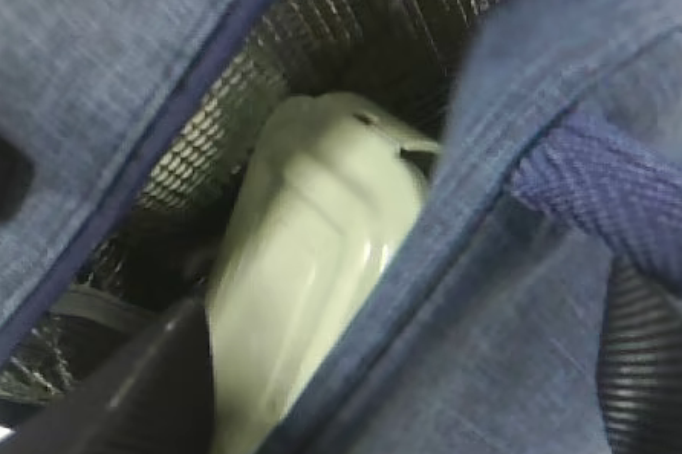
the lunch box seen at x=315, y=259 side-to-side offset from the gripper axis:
23 mm to the left
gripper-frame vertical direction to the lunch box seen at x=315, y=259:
down
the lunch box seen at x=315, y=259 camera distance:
192 mm
